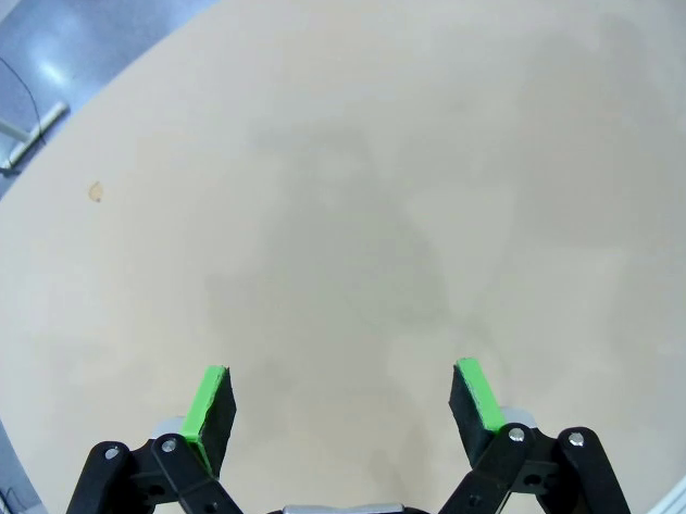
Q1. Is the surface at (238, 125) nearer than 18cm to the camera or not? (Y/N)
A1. N

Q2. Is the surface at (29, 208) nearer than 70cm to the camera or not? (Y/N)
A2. Y

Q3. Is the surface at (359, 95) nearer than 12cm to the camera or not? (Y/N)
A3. N

